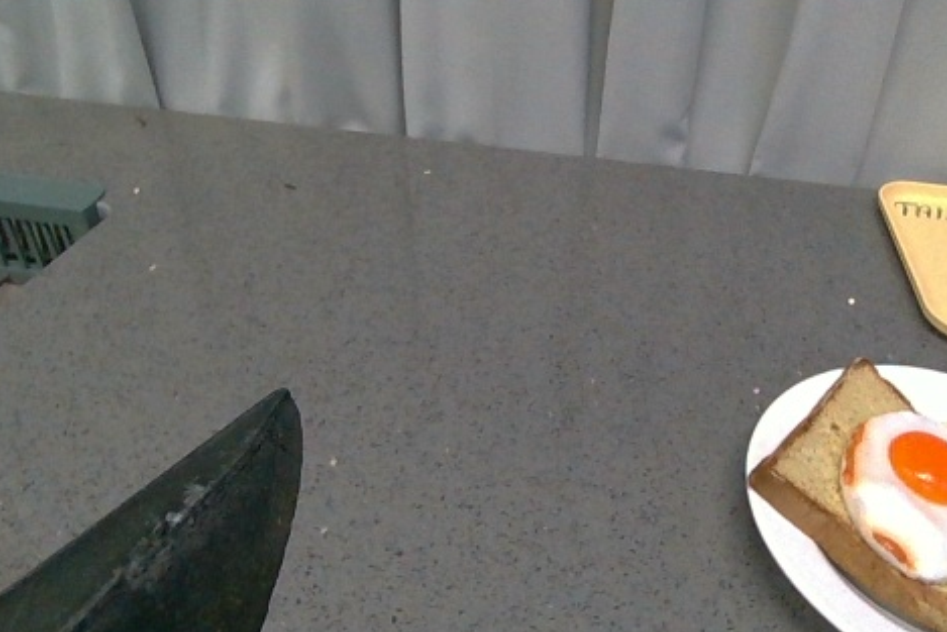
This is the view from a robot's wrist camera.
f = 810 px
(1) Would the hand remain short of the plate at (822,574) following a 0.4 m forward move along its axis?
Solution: nope
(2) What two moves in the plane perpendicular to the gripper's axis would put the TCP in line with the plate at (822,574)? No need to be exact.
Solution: right by 0.11 m, then down by 0.24 m
